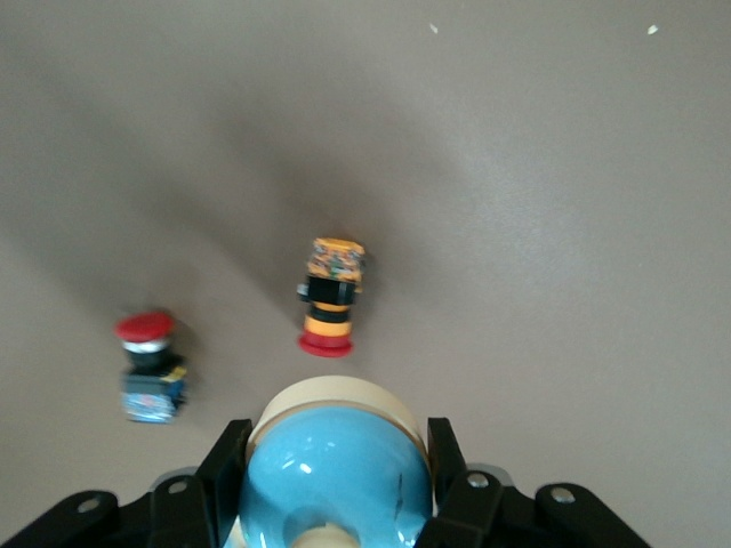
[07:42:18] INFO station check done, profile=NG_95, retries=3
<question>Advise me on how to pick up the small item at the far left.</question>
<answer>Grip it gently around its middle so that it doesn't tip or roll away.</answer>
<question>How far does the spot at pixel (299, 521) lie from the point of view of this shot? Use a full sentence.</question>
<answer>The spot at pixel (299, 521) has a depth from the camera of 11.5cm.</answer>
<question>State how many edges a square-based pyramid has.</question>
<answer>Eight</answer>
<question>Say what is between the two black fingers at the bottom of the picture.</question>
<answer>A shiny blue dome with a cream rim</answer>
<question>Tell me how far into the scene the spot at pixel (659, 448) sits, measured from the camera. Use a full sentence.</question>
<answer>Judging by eye, the spot at pixel (659, 448) is 32.1cm from the camera.</answer>
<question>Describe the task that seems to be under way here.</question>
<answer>A gripper seems to be grasping or moving a rounded object near two small items on a plain surface.</answer>
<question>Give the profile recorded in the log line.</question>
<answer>NG_95</answer>
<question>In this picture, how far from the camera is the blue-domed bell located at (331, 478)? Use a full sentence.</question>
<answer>Measured from the camera, the blue-domed bell located at (331, 478) is 11.7cm away.</answer>
